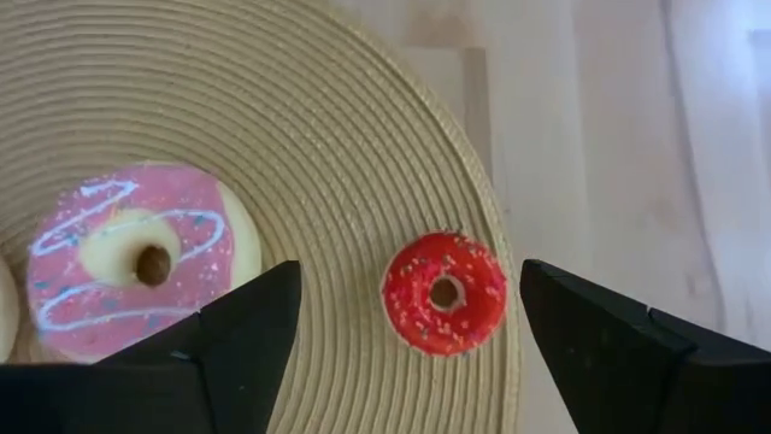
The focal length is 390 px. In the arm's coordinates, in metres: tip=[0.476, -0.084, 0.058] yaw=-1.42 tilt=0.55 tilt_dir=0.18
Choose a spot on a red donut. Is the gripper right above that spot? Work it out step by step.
Red donut: pixel (442, 291)
Going straight down, the gripper lands at: (413, 283)
Offset right in the image ≈ 0.013 m
Offset up in the image ≈ -0.003 m
Image right, in the arm's axes = (cos(yaw), sin(yaw)) = (cos(-1.42), sin(-1.42)) = (0.150, -0.989)
Image up, in the arm's axes = (-sin(yaw), cos(yaw)) = (0.989, 0.150)
Move = offset right × image right + offset up × image up = 0.013 × (0.150, -0.989) + (-0.003) × (0.989, 0.150) = (-0.001, -0.013) m
Target = tip + move = (0.476, -0.084) + (-0.001, -0.013) = (0.475, -0.097) m
Length of the move = √((-0.001)² + (-0.013)²) = 0.013 m
Lined up (within 0.02 m)? 0.013 < 0.02, so yes
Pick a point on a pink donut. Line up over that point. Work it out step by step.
Pink donut: pixel (98, 314)
Going straight down, the gripper lands at: (413, 283)
Offset right in the image ≈ -0.111 m
Offset up in the image ≈ -0.012 m
Image right, in the arm's axes = (cos(yaw), sin(yaw)) = (cos(-1.42), sin(-1.42)) = (0.150, -0.989)
Image up, in the arm's axes = (-sin(yaw), cos(yaw)) = (0.989, 0.150)
Move = offset right × image right + offset up × image up = -0.111 × (0.150, -0.989) + (-0.012) × (0.989, 0.150) = (-0.029, 0.108) m
Target = tip + move = (0.476, -0.084) + (-0.029, 0.108) = (0.447, 0.024) m
Length of the move = √((-0.029)² + 0.108²) = 0.112 m
Already lined up (within 0.02 m)? 0.112 ≥ 0.02, so no
